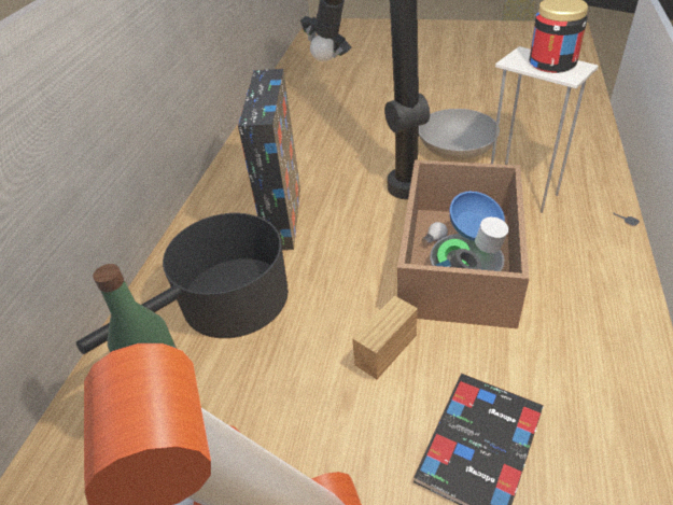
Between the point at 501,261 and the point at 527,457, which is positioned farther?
the point at 501,261

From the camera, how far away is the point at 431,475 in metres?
0.740

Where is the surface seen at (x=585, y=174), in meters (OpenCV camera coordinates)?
(0.545, -0.170, 1.208)

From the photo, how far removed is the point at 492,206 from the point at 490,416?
40.2cm

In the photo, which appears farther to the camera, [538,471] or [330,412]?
[330,412]

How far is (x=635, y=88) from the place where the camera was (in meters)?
1.680

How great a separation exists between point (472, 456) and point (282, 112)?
0.660 meters

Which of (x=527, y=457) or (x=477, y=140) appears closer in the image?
(x=527, y=457)

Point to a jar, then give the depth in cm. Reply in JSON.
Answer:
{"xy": [558, 34], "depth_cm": 90.3}

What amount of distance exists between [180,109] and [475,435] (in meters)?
0.864

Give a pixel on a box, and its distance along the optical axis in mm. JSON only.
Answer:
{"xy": [271, 153], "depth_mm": 946}

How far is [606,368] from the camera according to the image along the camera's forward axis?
853 millimetres

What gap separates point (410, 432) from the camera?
2.632ft

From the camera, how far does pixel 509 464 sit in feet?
2.433

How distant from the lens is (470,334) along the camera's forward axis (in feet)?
3.017

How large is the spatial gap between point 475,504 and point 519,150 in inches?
33.40

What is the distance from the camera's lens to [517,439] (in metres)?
0.766

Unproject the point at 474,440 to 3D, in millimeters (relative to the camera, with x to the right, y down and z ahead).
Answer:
(190, 259, 769)

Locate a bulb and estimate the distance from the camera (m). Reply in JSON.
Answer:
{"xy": [435, 233], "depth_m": 1.058}

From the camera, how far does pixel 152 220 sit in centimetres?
111.7
